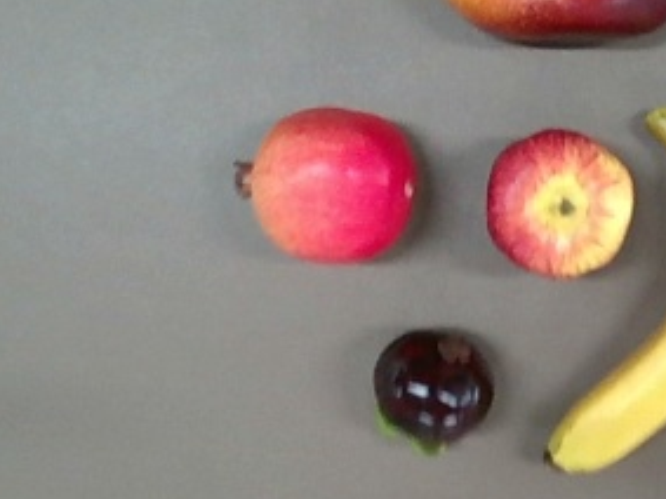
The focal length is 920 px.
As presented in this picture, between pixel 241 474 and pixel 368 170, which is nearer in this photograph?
pixel 368 170

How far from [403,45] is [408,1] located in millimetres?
22

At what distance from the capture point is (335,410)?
50.5 centimetres

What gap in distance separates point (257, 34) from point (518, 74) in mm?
137

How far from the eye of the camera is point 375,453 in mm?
503

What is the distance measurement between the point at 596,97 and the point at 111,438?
32.7cm

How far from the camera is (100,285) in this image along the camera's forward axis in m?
0.53

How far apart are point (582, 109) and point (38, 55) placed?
11.36 inches

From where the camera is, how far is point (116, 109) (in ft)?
1.69

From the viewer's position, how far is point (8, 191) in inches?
20.87

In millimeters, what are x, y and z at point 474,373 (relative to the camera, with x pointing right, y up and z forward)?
(70, -61, 444)

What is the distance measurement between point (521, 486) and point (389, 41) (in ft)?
0.81

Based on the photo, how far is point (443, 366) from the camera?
44.1 cm

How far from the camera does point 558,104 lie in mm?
469

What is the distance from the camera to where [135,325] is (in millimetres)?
523

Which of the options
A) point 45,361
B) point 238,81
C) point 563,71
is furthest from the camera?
point 45,361

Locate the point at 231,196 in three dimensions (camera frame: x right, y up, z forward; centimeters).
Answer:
(-5.3, 2.7, 50.6)

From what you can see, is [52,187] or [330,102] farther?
[52,187]

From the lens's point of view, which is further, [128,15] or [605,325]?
[128,15]

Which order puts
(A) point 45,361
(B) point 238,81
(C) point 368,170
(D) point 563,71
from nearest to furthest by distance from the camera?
(C) point 368,170 < (D) point 563,71 < (B) point 238,81 < (A) point 45,361

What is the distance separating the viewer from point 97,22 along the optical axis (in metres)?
0.51

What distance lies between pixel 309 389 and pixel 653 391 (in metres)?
0.19

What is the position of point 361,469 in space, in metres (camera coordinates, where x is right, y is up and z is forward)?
(0.016, -0.123, 0.505)
